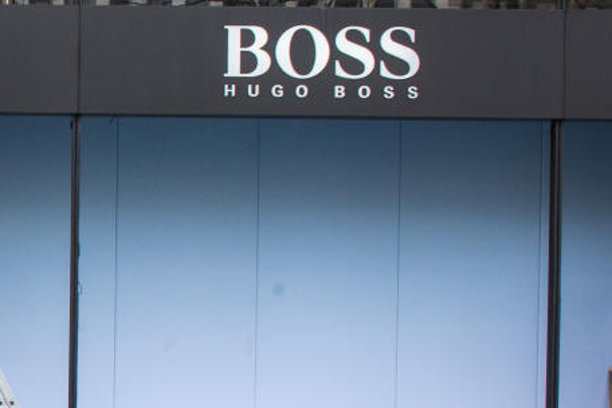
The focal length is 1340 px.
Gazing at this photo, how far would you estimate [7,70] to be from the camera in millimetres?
8282

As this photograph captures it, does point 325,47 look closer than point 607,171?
Yes

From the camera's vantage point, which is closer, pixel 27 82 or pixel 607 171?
pixel 27 82

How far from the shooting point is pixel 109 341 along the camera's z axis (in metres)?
9.61

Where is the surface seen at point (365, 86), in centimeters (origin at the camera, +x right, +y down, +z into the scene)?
(38, -74, 847)

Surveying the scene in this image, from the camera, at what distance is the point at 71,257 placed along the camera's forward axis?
8239 mm

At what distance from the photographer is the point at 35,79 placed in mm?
8296

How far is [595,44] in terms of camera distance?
28.2 feet

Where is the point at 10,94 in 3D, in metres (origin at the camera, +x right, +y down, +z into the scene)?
(-1.82, -0.67, 8.27)

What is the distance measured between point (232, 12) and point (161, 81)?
631mm

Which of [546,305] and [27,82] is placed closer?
[27,82]

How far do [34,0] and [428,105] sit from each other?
257cm

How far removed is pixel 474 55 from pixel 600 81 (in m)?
0.83

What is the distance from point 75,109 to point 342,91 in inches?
65.6

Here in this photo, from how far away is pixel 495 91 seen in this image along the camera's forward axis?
8531mm

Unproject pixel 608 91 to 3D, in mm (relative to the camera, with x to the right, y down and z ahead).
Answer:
(1926, -711, 8584)

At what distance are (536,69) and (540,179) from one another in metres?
1.51

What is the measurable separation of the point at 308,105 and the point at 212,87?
0.61m

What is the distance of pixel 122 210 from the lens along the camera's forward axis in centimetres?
964

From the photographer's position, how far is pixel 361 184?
983 centimetres

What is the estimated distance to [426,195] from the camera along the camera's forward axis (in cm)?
986
